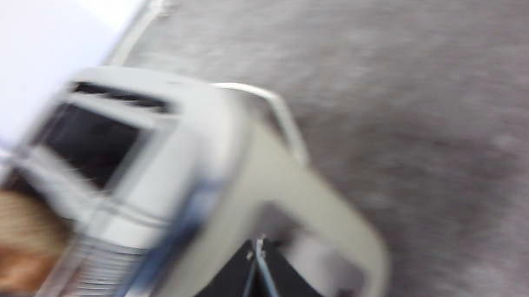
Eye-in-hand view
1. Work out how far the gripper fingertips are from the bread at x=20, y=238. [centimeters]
12.6 centimeters
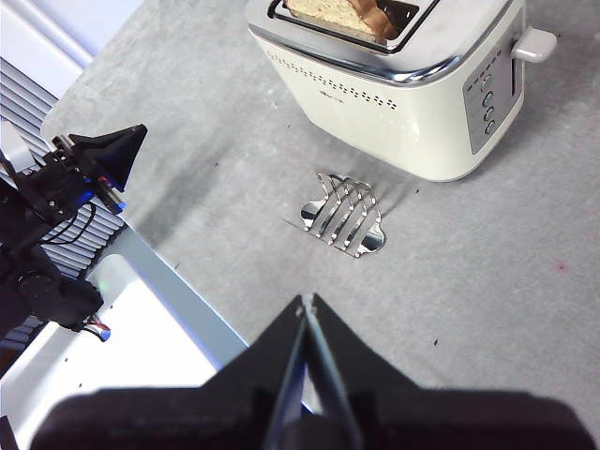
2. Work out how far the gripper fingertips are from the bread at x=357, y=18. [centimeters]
29.0 centimeters
